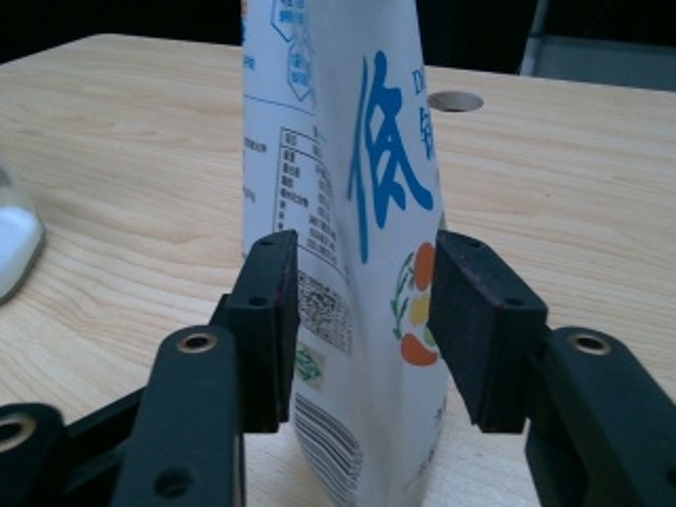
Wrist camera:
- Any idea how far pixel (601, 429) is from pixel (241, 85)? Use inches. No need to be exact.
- 18 in.
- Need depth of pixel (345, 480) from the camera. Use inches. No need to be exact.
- 5 in.
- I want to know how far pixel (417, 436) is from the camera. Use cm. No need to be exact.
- 12 cm.
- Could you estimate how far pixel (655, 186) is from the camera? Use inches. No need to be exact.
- 11 in.
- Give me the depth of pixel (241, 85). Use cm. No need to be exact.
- 45 cm.
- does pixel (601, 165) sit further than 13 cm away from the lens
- Yes.
